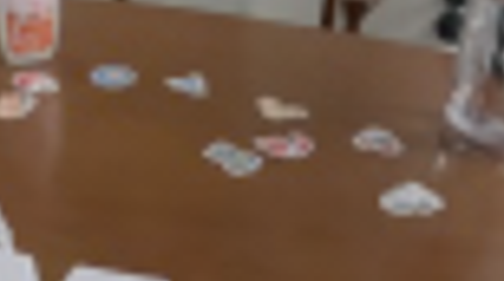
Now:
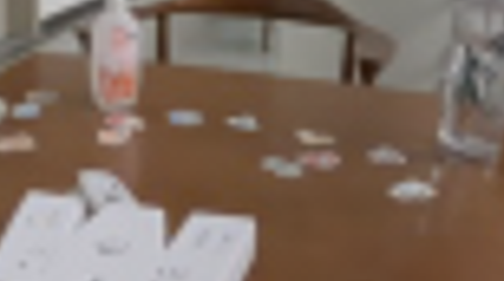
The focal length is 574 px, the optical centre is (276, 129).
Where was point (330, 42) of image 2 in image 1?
out of view
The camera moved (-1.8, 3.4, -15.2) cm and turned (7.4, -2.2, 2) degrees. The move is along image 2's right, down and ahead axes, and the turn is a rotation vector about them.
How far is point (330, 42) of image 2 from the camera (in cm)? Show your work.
In image 1: out of view, so can't triangulate
Depth ≈ 181.6 cm
